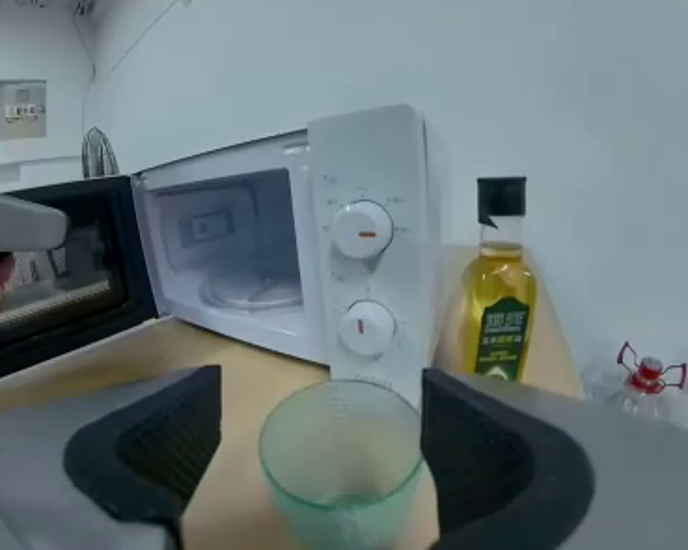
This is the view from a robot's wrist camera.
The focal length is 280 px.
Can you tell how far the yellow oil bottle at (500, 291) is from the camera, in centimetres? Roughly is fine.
18 cm
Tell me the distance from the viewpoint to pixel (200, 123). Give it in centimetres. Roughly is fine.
113 cm
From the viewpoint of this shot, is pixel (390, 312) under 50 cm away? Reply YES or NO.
YES
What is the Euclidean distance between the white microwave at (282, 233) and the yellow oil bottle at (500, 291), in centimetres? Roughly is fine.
49 cm
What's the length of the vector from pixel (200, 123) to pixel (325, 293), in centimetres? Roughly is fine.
135 cm
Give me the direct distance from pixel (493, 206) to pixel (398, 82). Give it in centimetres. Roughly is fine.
76 cm
